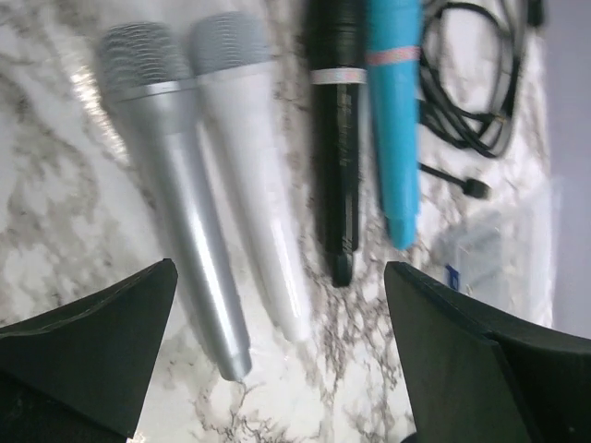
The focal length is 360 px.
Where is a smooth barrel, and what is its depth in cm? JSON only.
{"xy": [394, 20], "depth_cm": 26.2}
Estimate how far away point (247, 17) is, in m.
0.20
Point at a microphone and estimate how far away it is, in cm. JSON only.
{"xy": [146, 80], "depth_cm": 17.8}
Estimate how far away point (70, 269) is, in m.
0.21
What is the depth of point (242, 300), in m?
0.28
